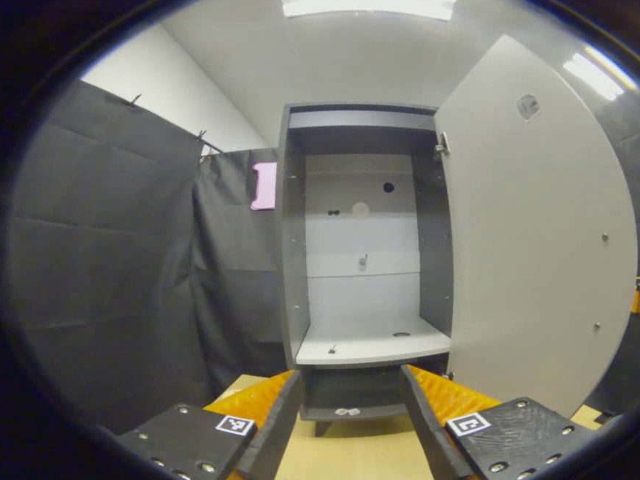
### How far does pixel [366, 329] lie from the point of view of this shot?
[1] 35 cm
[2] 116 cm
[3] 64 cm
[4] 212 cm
[1]

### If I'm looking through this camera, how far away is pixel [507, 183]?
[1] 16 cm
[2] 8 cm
[1]

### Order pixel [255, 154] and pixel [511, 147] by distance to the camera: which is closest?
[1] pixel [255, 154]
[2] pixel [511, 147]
[2]

